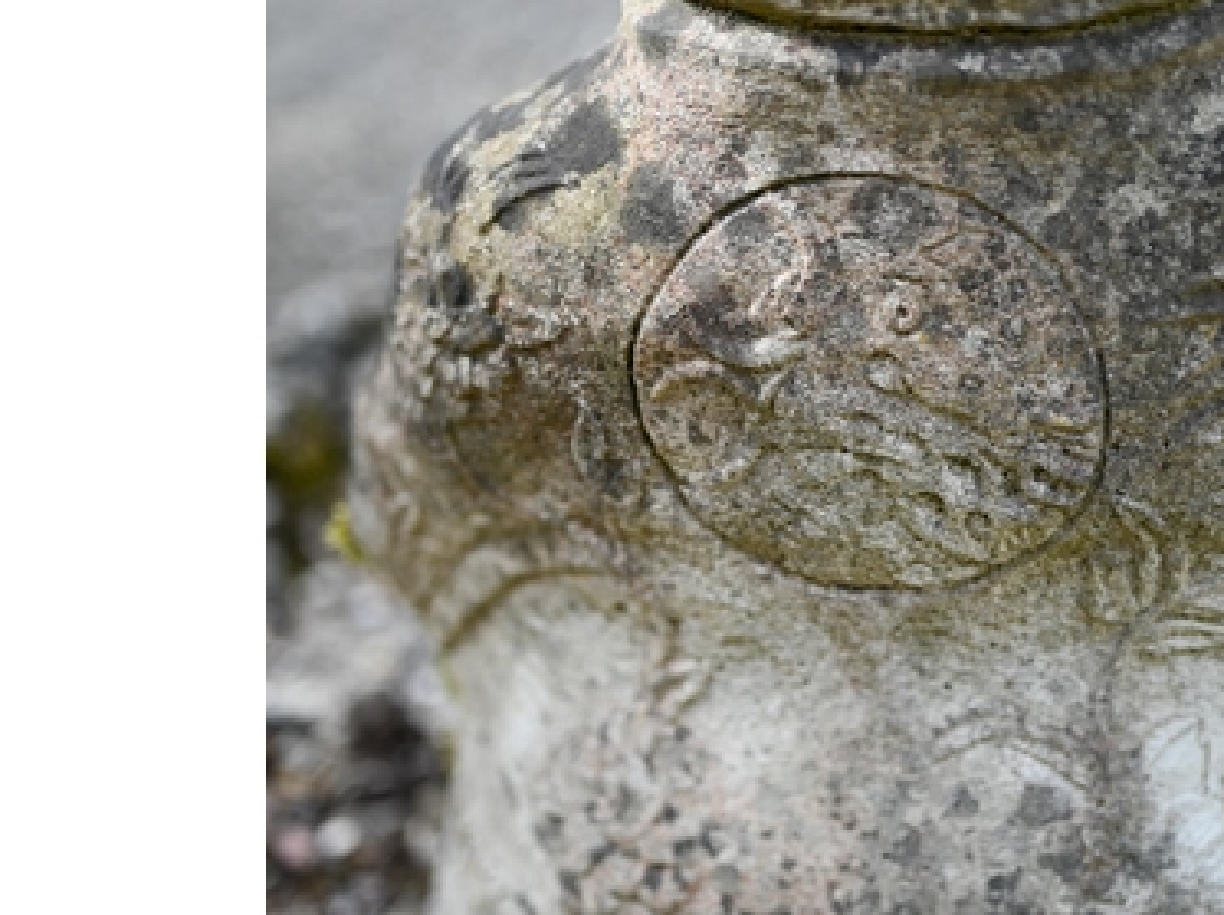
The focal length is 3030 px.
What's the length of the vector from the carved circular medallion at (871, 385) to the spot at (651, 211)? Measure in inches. 2.1
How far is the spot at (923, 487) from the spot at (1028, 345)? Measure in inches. 1.4
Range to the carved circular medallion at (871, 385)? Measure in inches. 22.8
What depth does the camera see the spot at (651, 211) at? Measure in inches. 22.9
